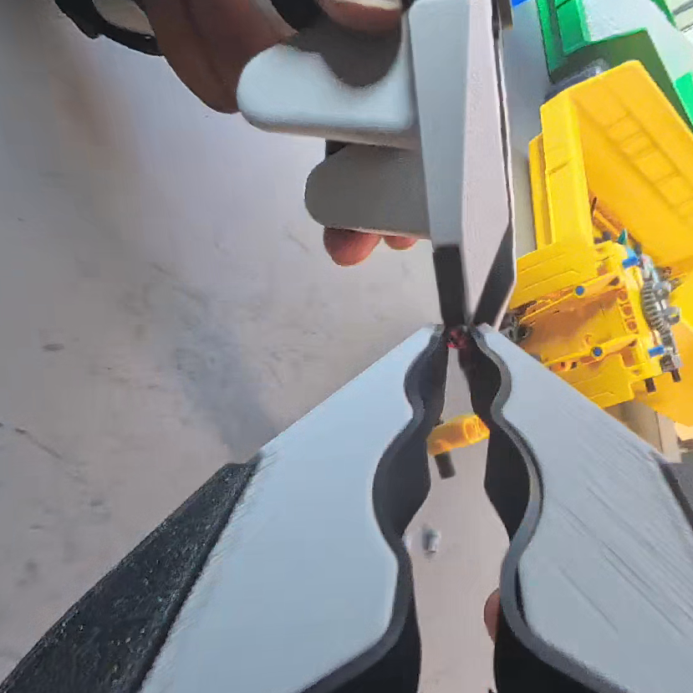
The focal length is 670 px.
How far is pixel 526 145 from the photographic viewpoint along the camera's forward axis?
22.28 inches

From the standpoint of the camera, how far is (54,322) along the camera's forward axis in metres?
0.21

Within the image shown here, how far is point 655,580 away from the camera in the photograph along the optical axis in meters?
0.07

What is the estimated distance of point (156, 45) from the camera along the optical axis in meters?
0.23

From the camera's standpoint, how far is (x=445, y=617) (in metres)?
0.29

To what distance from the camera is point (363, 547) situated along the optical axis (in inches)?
3.19

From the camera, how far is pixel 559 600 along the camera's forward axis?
0.07m
